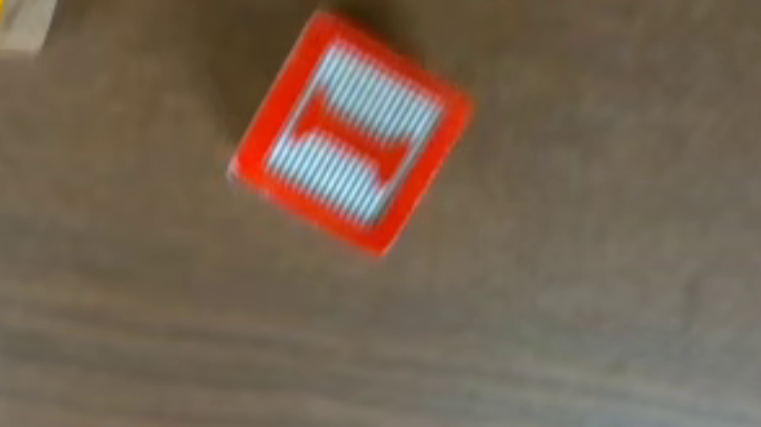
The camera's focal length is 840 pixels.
A grasp on the red block at column 358, row 128 requires a jaw opening of about 3.1 centimetres.
